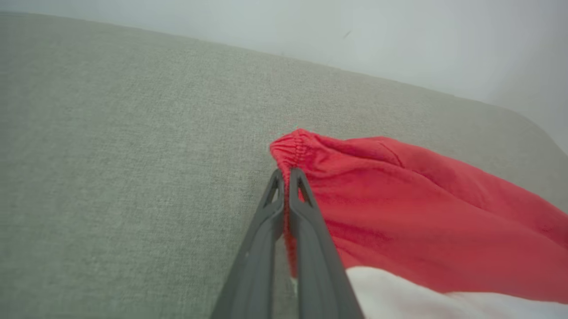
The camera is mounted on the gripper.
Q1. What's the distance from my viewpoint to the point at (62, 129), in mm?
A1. 153 mm.

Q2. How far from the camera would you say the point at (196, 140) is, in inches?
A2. 6.8 in.

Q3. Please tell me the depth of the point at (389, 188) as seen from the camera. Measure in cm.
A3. 15.8 cm.

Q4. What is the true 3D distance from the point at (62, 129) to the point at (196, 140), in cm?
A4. 9.8 cm.

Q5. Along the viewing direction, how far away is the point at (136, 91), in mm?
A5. 191 mm.

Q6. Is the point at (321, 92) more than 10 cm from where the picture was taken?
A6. Yes.

